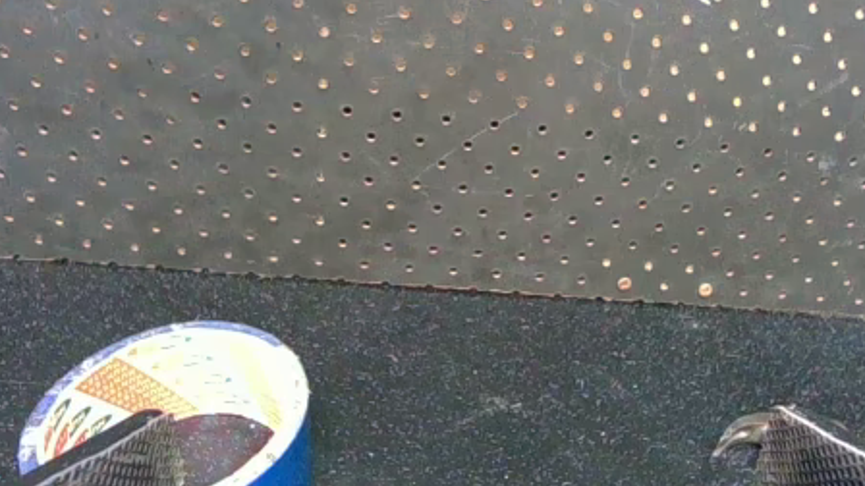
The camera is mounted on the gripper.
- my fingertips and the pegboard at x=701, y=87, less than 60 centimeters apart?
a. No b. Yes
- b.
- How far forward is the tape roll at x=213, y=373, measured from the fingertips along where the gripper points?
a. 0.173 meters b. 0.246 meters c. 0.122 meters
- c.
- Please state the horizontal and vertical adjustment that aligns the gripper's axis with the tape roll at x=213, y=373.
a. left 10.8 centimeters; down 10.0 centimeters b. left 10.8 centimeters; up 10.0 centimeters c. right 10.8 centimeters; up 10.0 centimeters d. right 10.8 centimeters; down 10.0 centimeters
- a.
